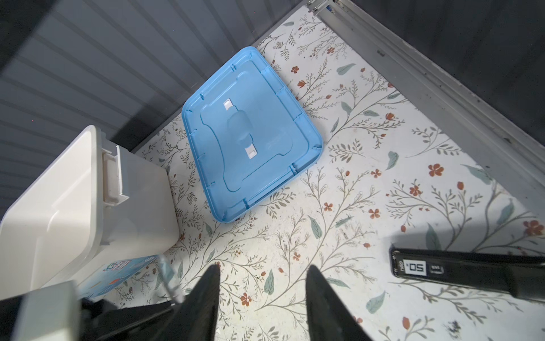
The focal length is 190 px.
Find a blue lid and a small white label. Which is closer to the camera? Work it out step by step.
Blue lid: at (254, 137), depth ≈ 39.1 cm
Small white label: at (415, 266), depth ≈ 20.6 cm
Depths: 20.6 < 39.1
Closer to the camera: small white label
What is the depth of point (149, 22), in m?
0.392
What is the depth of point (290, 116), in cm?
36.7
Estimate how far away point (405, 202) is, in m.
0.256
